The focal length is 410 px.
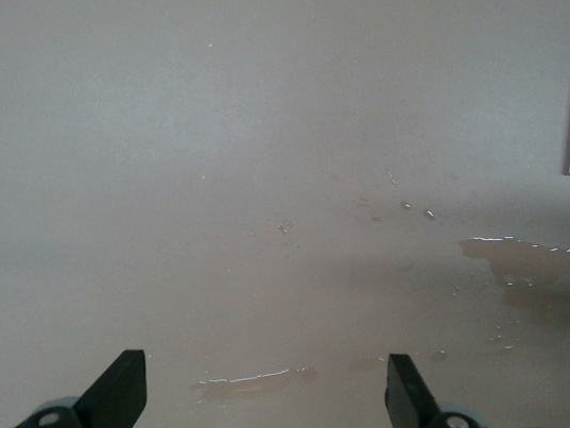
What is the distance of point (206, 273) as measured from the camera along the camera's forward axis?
0.599 meters

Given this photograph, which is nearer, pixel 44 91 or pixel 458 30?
pixel 458 30

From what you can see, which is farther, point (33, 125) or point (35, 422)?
point (33, 125)

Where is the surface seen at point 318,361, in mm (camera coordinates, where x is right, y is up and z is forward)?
(51, -221, 611)

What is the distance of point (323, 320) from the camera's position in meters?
0.601

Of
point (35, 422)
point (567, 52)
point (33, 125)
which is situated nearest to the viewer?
point (35, 422)

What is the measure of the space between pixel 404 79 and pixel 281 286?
333mm

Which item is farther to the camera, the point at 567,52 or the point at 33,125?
the point at 33,125

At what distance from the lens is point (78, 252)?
604 mm

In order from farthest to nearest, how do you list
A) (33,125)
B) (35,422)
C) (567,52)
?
(33,125) > (567,52) > (35,422)

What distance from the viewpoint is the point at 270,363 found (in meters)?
0.615

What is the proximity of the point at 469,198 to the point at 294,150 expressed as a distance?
0.252 m

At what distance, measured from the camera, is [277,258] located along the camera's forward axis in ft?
1.940

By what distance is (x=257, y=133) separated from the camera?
0.567 meters

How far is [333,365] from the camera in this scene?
24.05 inches

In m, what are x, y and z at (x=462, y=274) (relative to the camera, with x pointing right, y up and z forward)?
(0.254, -0.087, 0.582)

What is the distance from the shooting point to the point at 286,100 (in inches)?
22.02

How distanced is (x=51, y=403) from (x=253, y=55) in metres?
0.608

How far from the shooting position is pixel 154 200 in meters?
0.587

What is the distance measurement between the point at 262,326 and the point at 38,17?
525 mm

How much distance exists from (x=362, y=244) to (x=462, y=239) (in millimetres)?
141

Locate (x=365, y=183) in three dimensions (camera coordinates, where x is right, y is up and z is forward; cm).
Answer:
(11.2, 4.2, 57.0)

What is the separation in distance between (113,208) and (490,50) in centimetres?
56.0
